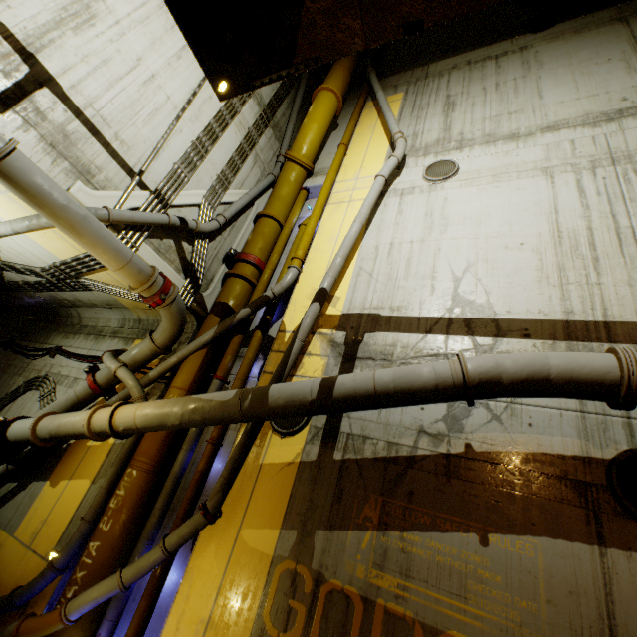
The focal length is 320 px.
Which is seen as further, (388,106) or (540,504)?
(388,106)

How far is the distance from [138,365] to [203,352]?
4.87 ft

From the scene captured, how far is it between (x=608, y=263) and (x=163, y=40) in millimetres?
9440

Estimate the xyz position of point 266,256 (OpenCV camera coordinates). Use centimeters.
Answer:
(-141, -168, 862)

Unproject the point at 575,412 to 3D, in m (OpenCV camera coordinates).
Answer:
(3.30, 1.21, 4.09)

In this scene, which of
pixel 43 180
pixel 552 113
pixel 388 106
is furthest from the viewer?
pixel 388 106

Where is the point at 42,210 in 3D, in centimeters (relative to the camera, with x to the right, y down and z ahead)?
(-399, -156, 461)

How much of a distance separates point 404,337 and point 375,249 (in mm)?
2396

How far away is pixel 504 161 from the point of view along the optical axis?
7.11m

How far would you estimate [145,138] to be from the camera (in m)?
6.43

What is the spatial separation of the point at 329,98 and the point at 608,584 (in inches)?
446

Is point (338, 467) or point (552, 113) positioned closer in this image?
point (338, 467)

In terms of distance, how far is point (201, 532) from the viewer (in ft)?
16.3

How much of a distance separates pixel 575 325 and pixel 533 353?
5.78 ft

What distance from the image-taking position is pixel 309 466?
4941mm

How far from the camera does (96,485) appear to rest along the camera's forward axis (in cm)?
624

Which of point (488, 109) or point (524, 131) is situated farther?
point (488, 109)

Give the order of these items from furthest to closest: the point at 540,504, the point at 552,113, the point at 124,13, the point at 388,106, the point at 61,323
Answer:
the point at 61,323, the point at 388,106, the point at 552,113, the point at 124,13, the point at 540,504

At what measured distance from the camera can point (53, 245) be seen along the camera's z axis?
669 cm

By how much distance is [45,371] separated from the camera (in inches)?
361

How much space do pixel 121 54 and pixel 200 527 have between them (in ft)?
27.4

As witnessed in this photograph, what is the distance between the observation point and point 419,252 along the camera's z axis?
21.5 feet

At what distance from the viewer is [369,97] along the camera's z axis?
37.6 feet
